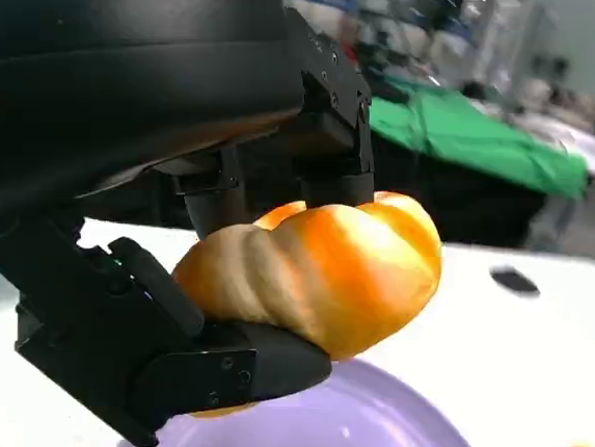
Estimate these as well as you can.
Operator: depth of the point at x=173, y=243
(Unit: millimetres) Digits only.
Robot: 430
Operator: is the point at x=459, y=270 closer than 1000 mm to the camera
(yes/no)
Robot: Yes.
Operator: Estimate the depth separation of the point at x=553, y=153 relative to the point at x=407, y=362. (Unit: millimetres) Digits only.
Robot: 449
